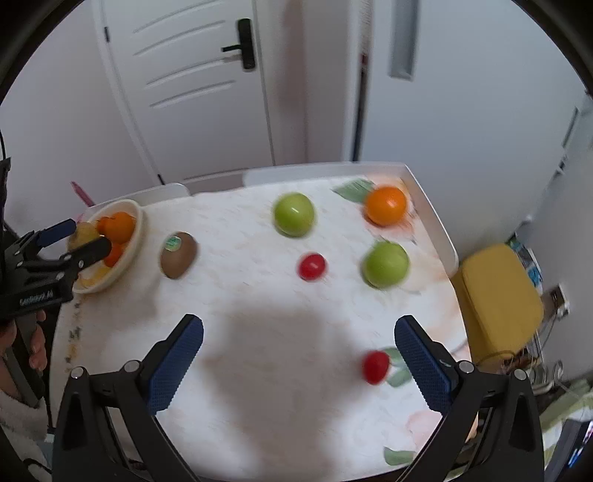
From the viewpoint of this photo, the surface at (276, 345) is 21.9 cm away.
Comparing how far the surface at (186, 276) and the surface at (222, 330) are from the camera, the nearer is the surface at (222, 330).
The surface at (168, 309) sits 24.3 cm from the camera.
The depth of the surface at (308, 240) exceeds that of the surface at (232, 353) by 8.0 cm.
The z-distance from the camera to the surface at (365, 224) is 30.6 cm.
The distance from the surface at (222, 330) to the surface at (365, 224) is 23.0 cm.
